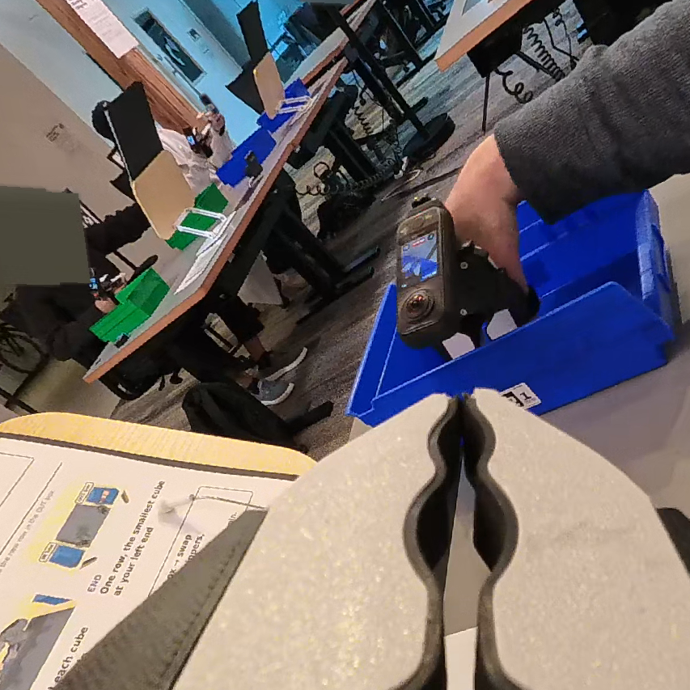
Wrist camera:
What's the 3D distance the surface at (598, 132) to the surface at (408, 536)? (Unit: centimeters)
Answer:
46.7
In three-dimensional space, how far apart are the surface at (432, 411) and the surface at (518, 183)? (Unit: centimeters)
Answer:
45.0
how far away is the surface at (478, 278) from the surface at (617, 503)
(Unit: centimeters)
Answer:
44.8
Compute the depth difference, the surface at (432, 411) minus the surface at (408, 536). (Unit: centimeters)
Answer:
3.0
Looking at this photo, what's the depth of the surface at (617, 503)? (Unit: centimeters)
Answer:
8.7
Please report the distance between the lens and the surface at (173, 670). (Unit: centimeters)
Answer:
7.1
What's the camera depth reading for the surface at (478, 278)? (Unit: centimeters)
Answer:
52.3
